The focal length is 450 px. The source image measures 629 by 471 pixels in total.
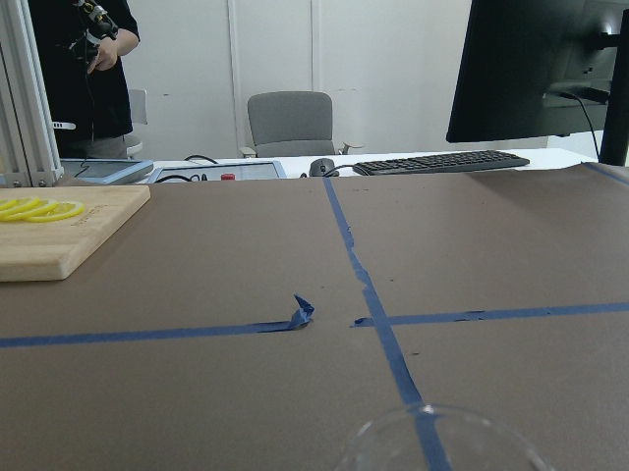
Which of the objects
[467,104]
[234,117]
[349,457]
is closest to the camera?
[349,457]

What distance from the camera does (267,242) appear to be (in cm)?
43.6

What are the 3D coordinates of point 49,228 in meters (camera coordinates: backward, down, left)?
(-0.431, -0.006, 0.253)

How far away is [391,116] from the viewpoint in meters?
2.56

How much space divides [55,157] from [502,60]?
66.6 centimetres

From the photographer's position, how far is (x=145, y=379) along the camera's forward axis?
25.0 centimetres

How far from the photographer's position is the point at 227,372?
25.5cm

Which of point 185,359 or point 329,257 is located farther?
point 329,257

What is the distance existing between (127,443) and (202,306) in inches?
4.87

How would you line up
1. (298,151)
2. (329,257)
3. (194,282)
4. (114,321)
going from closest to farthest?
(114,321)
(194,282)
(329,257)
(298,151)

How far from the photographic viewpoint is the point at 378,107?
2534 mm

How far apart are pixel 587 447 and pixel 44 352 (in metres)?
0.29

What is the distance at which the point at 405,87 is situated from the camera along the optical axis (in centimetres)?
251.2

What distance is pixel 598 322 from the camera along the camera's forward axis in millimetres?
297

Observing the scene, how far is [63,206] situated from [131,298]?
211 mm

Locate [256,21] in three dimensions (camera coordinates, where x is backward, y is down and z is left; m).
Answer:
(-2.312, -1.085, 0.303)

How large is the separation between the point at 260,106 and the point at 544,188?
1.84 meters

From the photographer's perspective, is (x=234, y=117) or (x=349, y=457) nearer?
(x=349, y=457)

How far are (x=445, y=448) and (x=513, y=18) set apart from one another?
66.8 cm

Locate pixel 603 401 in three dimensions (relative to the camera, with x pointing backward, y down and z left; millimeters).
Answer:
(-228, 85, -145)

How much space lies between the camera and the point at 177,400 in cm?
23.3

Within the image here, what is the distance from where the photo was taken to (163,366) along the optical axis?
0.26m

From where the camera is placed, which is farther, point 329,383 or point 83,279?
point 83,279
